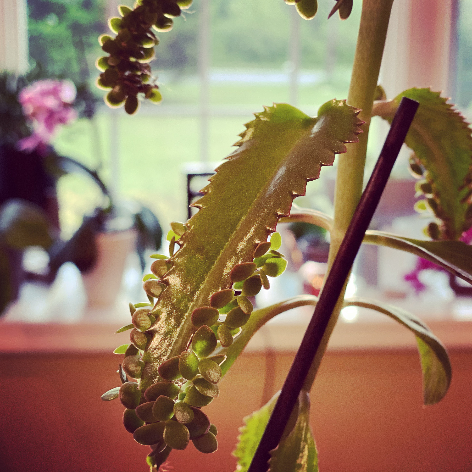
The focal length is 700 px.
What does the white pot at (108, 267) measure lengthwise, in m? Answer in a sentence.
The actual length of the white pot at (108, 267) is close to 0.116 metres.
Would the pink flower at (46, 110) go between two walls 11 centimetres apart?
yes
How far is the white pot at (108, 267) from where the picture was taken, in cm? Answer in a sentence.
From the lens, the white pot at (108, 267) is about 102.1 centimetres away.
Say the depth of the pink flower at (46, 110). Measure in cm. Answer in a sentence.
The depth of the pink flower at (46, 110) is 101.8 centimetres.
